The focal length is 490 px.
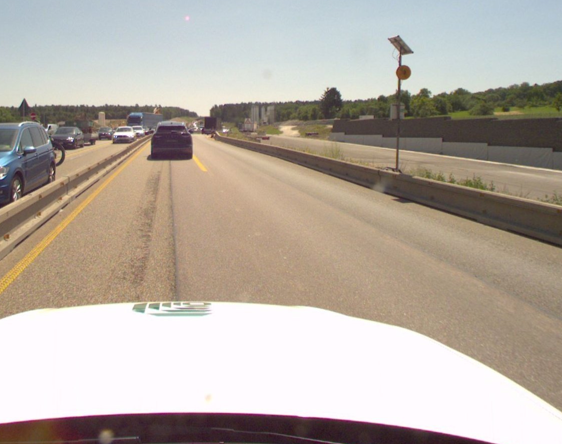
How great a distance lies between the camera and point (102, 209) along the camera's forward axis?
324 inches

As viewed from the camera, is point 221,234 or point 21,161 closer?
point 221,234

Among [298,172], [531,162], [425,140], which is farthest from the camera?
[425,140]

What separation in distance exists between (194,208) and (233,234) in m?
2.01

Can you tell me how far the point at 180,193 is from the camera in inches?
408

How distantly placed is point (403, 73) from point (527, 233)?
555 centimetres

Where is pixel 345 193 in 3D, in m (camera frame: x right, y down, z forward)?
(1.32, -0.65, 11.53)

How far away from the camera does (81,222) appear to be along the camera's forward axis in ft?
23.9

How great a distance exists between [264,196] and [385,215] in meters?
2.52

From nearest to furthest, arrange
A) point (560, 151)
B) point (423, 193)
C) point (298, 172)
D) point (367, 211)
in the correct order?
point (367, 211), point (423, 193), point (298, 172), point (560, 151)

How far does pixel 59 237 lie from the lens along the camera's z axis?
6257 millimetres

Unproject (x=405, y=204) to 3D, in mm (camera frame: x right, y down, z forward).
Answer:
(2264, -392, 10344)

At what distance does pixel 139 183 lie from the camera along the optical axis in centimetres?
1191

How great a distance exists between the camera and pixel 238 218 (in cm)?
796

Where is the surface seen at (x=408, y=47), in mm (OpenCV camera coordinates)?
(2944, -4091, 12011)

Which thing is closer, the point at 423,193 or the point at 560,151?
the point at 423,193

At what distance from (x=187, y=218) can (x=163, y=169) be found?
8.36 metres

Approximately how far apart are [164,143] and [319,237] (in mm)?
13551

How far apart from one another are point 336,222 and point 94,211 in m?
3.96

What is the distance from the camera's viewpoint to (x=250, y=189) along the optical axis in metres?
11.5

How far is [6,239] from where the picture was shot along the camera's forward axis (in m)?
5.49

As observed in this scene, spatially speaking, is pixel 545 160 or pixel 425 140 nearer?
pixel 545 160

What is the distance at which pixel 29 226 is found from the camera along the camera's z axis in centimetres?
636
